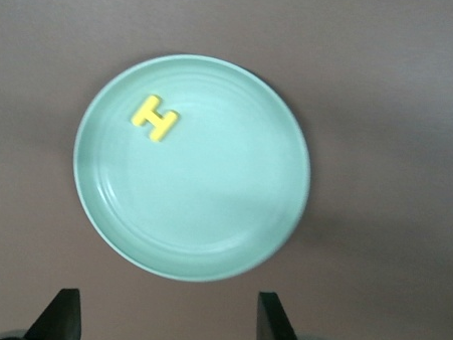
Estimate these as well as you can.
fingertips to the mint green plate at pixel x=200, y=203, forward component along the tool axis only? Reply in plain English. Measured along the approach axis, the fingertips are short of the mint green plate by 7.7 inches.
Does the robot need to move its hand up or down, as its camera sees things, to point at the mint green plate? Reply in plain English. To point straight at the mint green plate, the robot's hand shifts in its camera picture up.
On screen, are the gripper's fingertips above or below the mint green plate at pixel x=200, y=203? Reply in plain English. The gripper's fingertips appear below the mint green plate at pixel x=200, y=203 in the photo.
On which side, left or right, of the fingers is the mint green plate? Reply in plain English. With respect to the fingers, the mint green plate is located on the right.
